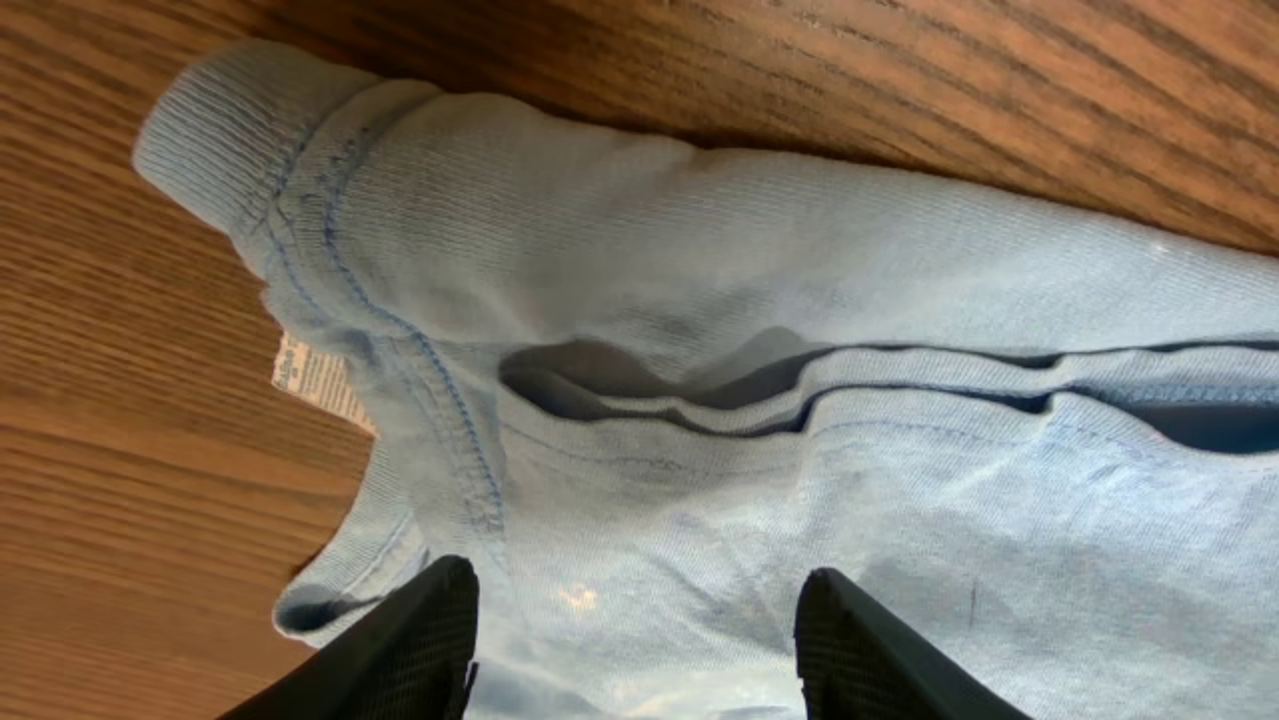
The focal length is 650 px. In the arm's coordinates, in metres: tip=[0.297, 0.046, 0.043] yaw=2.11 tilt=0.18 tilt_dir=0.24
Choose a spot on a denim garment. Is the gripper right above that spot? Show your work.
Denim garment: at (740, 367)
Spot straight below the gripper: (648, 412)
Gap right in the picture ≈ 0.018 m
Gap up in the picture ≈ 0.008 m
Picture right, in the arm's axes = (cos(yaw), sin(yaw)) = (cos(2.11), sin(2.11)) = (-0.513, 0.858)
Picture up, in the arm's axes = (-sin(yaw), cos(yaw)) = (-0.858, -0.513)
Move = gap right × picture right + gap up × picture up = 0.018 × (-0.513, 0.858) + 0.008 × (-0.858, -0.513) = (-0.016, 0.011) m
New position = tip + move = (0.297, 0.046) + (-0.016, 0.011) = (0.281, 0.057) m
Distance to move = √((-0.016)² + 0.011²) = 0.019 m
Lined up (within 0.02 m)? 0.019 < 0.02, so yes
